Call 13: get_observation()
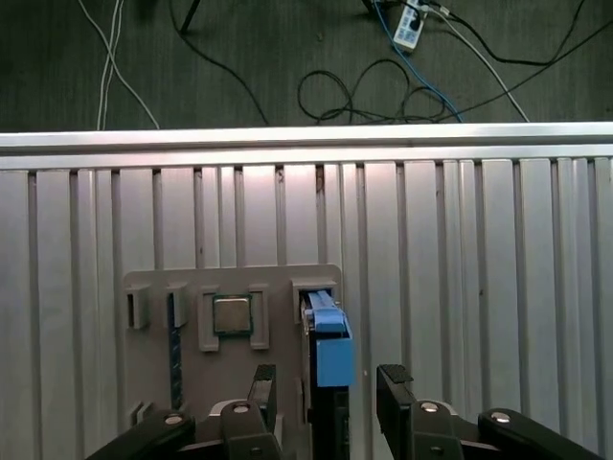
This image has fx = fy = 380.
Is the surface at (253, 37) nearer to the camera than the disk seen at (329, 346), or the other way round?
The disk seen at (329, 346)
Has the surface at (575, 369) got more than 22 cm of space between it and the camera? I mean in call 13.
Yes
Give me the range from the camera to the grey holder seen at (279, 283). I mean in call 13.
36.3 cm
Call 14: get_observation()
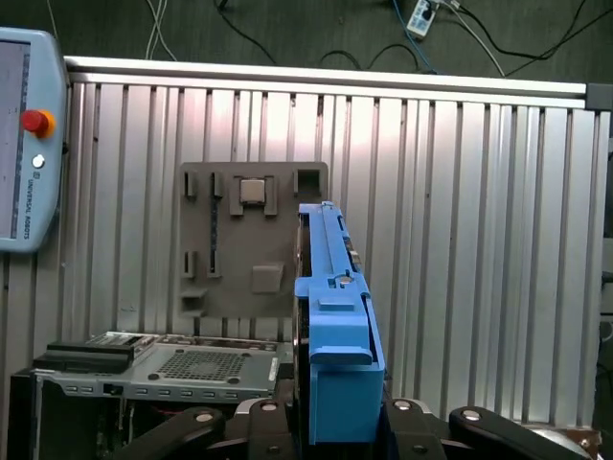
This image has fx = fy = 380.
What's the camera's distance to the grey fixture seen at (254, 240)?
53.5 cm
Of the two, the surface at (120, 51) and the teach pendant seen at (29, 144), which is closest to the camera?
The teach pendant seen at (29, 144)
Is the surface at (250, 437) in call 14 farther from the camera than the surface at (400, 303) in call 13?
No
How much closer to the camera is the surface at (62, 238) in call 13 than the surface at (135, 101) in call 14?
17.6 cm
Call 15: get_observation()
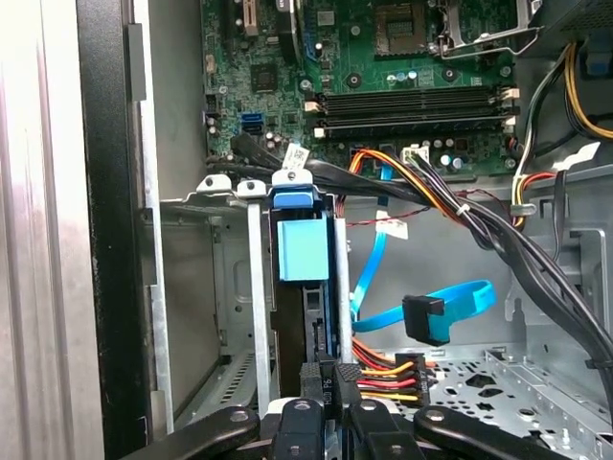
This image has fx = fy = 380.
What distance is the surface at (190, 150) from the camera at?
27.1 cm
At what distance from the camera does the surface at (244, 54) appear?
30.3 cm
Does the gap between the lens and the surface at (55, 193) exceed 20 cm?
Yes
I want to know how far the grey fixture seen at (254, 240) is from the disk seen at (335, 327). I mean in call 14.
43.4 cm
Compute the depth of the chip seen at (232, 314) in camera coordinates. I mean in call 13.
34.9 cm
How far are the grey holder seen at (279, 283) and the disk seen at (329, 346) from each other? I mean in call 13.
15.6 cm
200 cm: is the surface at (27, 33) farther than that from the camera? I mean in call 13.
No
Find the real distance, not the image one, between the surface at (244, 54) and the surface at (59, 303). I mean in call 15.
26.8 cm
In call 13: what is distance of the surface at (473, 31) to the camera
125.5 cm
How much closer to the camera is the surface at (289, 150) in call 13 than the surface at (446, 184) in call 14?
16.9 cm
